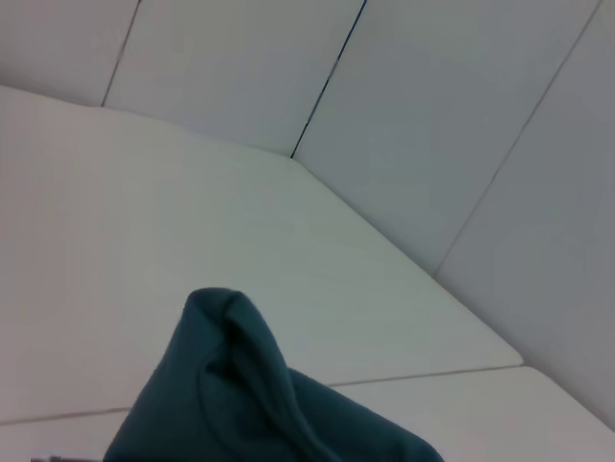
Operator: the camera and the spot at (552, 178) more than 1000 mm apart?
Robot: No.
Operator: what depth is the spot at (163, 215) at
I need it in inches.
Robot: 26.0 in.
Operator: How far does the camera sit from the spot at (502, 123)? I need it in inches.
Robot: 33.9 in.
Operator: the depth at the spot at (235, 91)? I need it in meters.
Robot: 1.009 m.
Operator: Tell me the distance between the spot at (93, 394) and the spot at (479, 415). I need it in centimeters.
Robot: 38.3 cm.
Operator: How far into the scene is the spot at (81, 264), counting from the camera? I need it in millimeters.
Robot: 498 mm.
